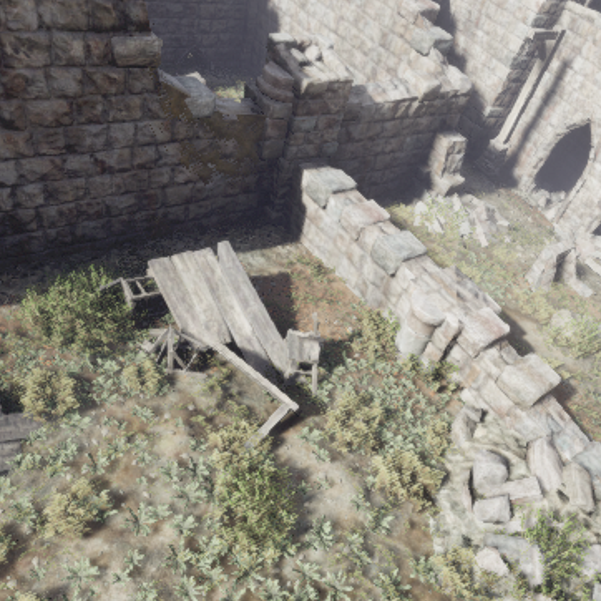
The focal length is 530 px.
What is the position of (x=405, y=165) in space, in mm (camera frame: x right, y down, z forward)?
(2955, -3711, 14724)

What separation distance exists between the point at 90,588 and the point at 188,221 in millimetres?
7496

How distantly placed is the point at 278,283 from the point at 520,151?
11948 mm

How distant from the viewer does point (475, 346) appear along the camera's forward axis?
350 inches

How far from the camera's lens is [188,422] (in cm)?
804

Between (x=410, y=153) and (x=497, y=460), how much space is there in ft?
30.6

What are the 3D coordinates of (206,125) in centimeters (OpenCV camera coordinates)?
(-172, -325, 1028)

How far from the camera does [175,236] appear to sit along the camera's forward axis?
11.6 meters

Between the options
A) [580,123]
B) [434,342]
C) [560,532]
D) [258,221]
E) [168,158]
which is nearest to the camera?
[560,532]

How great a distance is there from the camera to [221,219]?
1220 centimetres

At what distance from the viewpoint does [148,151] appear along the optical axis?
1001 cm

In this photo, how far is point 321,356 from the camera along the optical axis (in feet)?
31.4

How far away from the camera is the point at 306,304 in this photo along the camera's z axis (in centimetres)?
1071

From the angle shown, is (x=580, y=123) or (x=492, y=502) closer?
(x=492, y=502)

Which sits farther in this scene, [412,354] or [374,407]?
[412,354]

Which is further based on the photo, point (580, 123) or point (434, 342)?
point (580, 123)

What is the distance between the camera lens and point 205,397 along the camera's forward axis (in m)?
8.46

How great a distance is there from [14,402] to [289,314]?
4.80m

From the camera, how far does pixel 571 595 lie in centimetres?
666

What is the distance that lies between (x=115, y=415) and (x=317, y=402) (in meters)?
3.09

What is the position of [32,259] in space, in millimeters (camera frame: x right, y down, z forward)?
(-4868, -716, 10133)

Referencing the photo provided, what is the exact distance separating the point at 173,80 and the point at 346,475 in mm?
7299

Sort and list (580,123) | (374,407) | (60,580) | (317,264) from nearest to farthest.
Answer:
1. (60,580)
2. (374,407)
3. (317,264)
4. (580,123)
